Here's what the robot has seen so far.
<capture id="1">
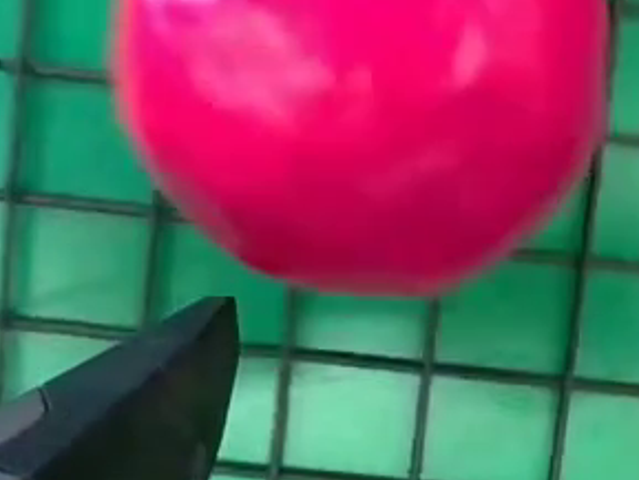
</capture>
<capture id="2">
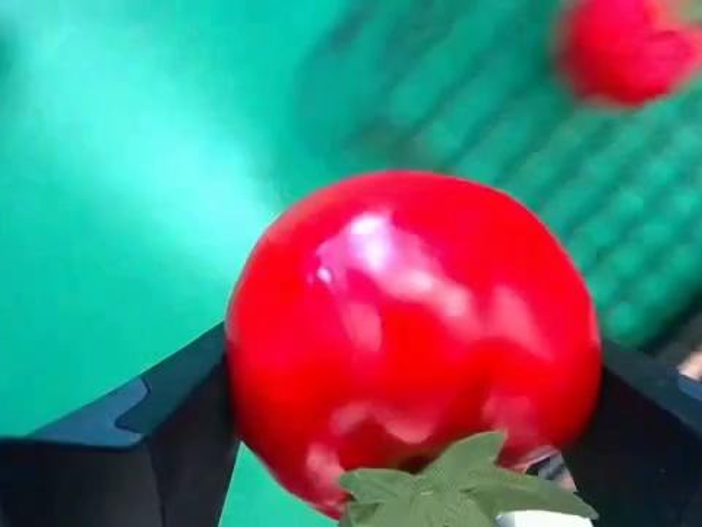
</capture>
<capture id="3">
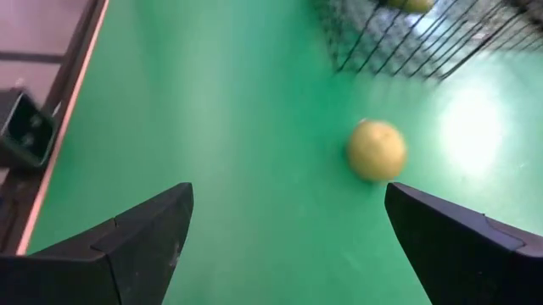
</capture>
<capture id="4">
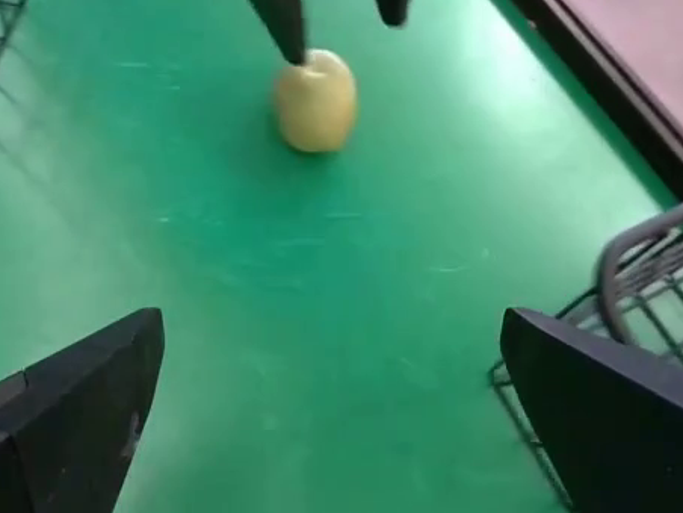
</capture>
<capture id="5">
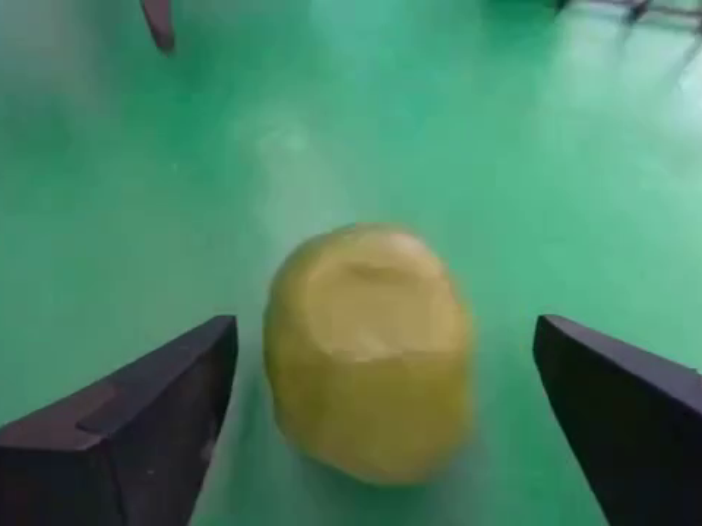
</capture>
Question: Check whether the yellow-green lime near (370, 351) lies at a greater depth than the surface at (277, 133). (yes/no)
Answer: No

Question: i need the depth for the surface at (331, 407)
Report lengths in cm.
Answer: Around 8.3 cm

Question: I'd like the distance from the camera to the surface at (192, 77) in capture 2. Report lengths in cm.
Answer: Around 25.7 cm

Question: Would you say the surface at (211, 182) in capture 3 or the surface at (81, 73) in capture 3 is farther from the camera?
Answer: The surface at (81, 73) in capture 3

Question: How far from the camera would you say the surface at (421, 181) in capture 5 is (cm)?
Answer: Around 14.1 cm

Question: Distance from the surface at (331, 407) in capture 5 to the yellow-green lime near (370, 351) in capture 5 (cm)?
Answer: Around 1.2 cm

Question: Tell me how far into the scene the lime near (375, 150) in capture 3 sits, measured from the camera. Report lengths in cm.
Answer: Around 24.0 cm

